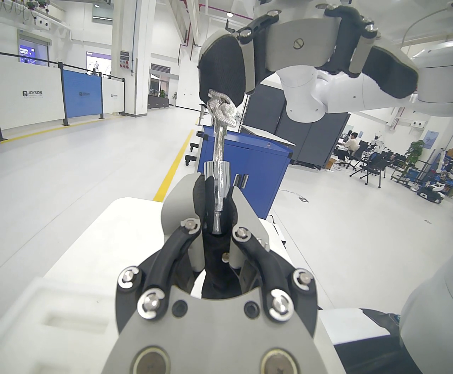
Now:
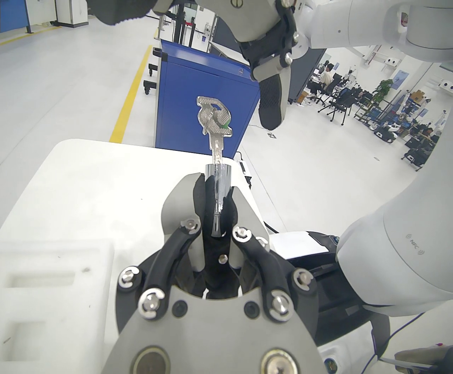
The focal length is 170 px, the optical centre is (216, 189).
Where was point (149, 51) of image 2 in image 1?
[191, 134]
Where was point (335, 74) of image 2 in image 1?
[361, 141]
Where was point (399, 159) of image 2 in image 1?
[452, 220]
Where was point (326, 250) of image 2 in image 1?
[387, 332]
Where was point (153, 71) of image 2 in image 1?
[194, 148]
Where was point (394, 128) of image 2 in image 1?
[439, 187]
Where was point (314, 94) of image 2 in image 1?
[342, 160]
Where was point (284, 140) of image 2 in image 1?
[317, 204]
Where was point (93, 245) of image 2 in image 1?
hidden
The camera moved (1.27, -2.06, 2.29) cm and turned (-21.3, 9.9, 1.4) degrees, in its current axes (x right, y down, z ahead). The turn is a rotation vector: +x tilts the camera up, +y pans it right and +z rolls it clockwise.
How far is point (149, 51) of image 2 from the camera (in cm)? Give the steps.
Match in image 1: (191, 134)
Lens distortion: too large to triangulate
Depth ≈ 388.4 cm
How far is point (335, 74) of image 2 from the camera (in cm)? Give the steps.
Match in image 1: (361, 141)
Lens distortion: too large to triangulate
Depth ≈ 525.6 cm
